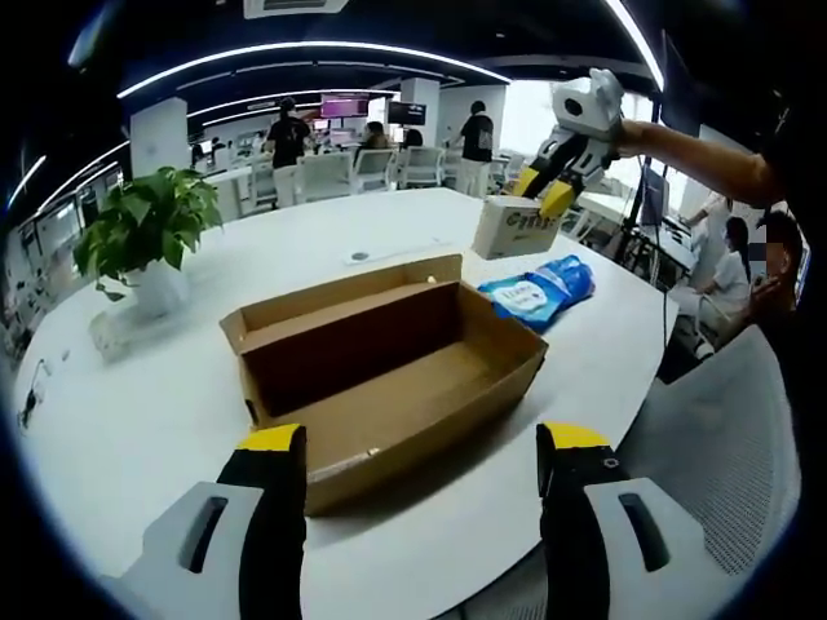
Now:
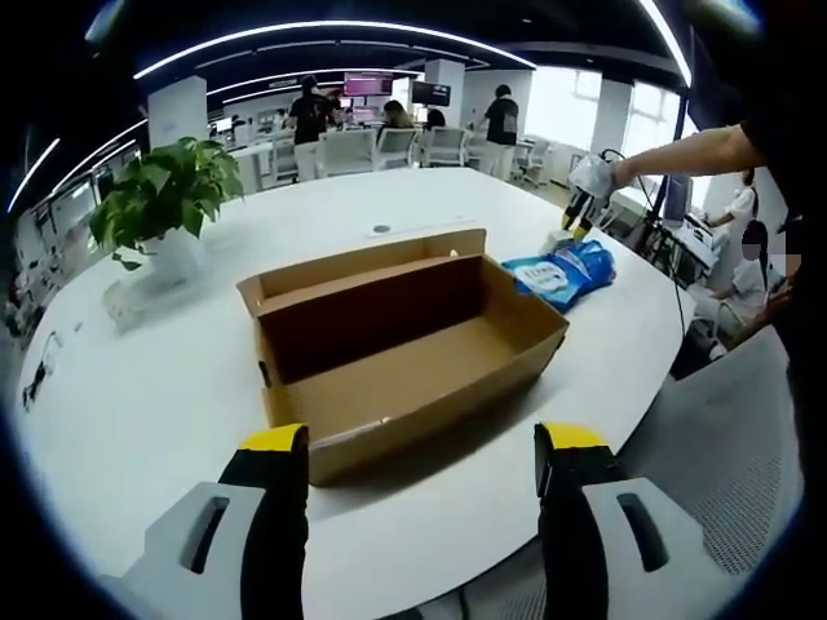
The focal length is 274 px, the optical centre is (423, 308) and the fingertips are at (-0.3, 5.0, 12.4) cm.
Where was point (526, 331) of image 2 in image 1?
[506, 355]
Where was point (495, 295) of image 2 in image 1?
[473, 320]
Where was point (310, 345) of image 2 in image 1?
[295, 379]
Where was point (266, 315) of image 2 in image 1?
[250, 352]
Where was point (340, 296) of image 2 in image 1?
[322, 330]
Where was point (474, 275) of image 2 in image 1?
[452, 302]
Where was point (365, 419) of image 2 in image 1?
[354, 451]
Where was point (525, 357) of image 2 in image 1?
[507, 380]
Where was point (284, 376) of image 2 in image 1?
[271, 410]
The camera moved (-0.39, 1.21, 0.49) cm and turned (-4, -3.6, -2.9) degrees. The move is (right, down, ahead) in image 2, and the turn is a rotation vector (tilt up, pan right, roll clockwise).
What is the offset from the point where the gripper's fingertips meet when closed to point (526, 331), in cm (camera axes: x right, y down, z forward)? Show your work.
Same point in image 1: (506, 355)
Lens distortion: small
Without the rotation = (506, 355) rotated by (4, 3.6, 2.9) degrees = (522, 341)
Shift in y = 341 − 331 = 10 px
Pixels from centre = 341 − 308 = 33 px
Depth = (focal length × move down − pixels from centre × move ahead) / shift = (274 × 1.21 − 33 × 0.49) / 10 = (331.54 − 16.17) / 10 = 315.37 / 10 = 31.5 cm
Right of the camera ≈ 12.5 cm
Down from the camera ≈ 2.8 cm
From the fingertips = (right, down, depth) − fingertips = (12.5, 2.8, 31.5) − (-0.3, 5.0, 12.4) = (12.8, -2.2, 19.1) cm
Would closing now pinch that exact spot? no
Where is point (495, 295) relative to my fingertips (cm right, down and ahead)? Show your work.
Same point in image 1: (473, 320)
Lens distortion: small
Without the rotation = (473, 320) rotated by (4, 3.6, 2.9) degrees = (491, 304)
Shift in y = 304 − 295 = 9 px, too small to triangulate
Estimated depth ≈ 34.9 cm
Right of the camera ≈ 9.4 cm
Down from the camera ≈ -1.7 cm
From the fingertips = (right, down, depth) − fingertips = (9.4, -1.7, 34.9) − (-0.3, 5.0, 12.4) = (9.7, -6.7, 22.5) cm
Would closing now pinch that exact spot? no
